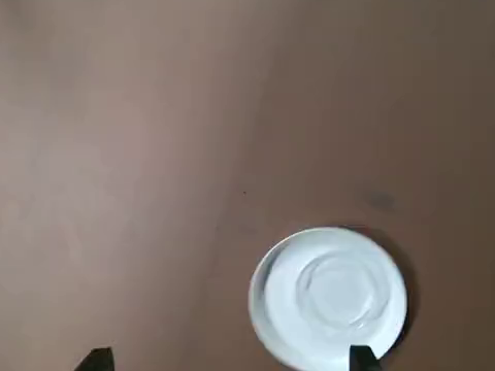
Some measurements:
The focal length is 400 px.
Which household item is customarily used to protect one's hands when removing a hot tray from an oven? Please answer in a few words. A pair of oven gloves
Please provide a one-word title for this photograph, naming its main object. Dish
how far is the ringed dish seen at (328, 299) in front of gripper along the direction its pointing 32.9 cm
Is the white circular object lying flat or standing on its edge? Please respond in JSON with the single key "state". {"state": "lying flat"}
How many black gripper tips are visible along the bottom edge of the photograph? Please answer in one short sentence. Two black gripper tips are visible.
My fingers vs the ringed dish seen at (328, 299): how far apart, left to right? right: 9.5 cm
